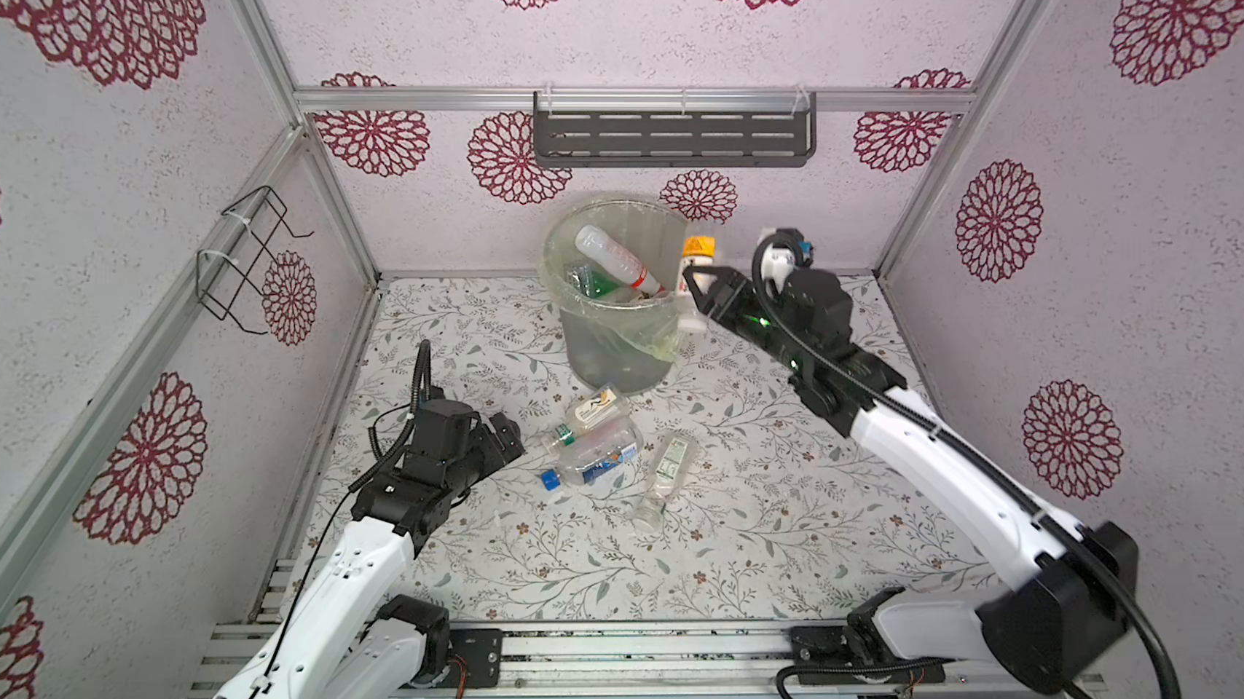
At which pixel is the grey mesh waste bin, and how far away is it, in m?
(608, 362), 1.033 m
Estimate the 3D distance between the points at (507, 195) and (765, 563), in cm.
83.4
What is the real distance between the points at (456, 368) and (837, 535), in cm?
74.6
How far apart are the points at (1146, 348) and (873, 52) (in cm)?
58.3
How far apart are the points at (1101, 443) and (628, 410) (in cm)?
69.0
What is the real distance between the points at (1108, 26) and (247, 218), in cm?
122.6
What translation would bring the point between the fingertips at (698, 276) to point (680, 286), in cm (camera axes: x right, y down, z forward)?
-2.8, 1.5, -2.0
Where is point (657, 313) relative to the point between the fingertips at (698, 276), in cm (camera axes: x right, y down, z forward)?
-5.1, 5.0, 6.1
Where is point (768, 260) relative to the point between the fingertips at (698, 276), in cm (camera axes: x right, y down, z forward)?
7.1, -1.2, -8.0
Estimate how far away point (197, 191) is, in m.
0.75
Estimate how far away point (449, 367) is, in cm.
107.6
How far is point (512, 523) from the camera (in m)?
0.88
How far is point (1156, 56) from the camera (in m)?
0.67
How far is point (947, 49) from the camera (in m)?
0.91
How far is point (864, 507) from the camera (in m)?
0.90
